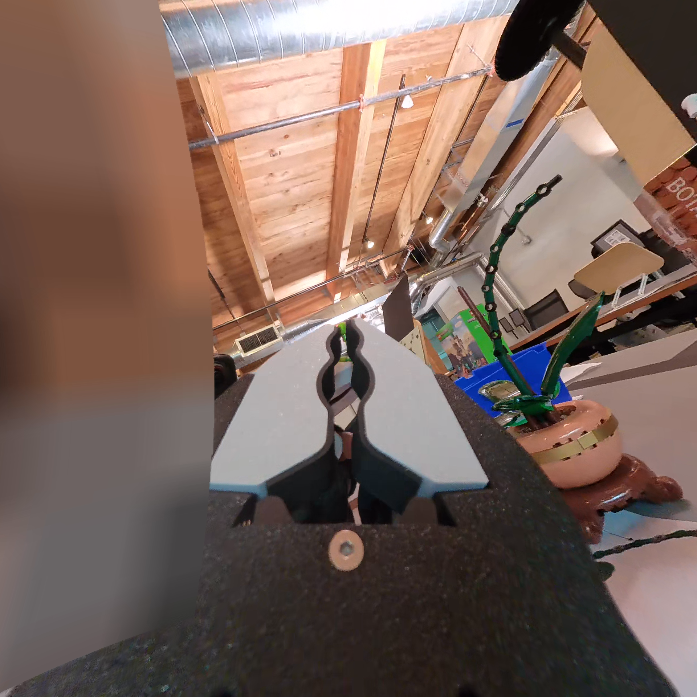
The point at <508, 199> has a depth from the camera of 4.98 m.
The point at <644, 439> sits 0.28 m from the camera.
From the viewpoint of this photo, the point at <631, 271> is 1.57 m away.
